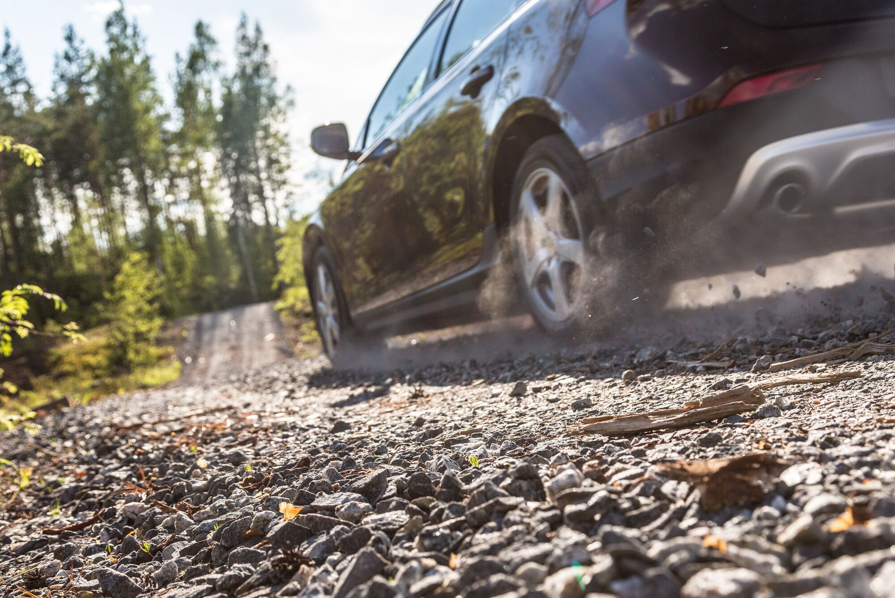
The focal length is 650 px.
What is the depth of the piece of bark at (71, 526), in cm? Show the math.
Endpoints: (42, 533), (100, 518)
Actual span ~ 19.8 cm
Apparent span = sqrt((100 - 42)**2 + (533 - 518)**2) = 60 px
Distance from the camera = focal length * actual span / apparent span = 650 * 19.8 / 60 = 214.5 cm
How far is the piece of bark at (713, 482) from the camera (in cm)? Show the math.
Endpoints: (658, 473), (787, 463)
Actual span ~ 20.5 cm
Apparent span = sqrt((787 - 658)**2 + (473 - 463)**2) = 129 px
Distance from the camera = focal length * actual span / apparent span = 650 * 20.5 / 129 = 103.3 cm
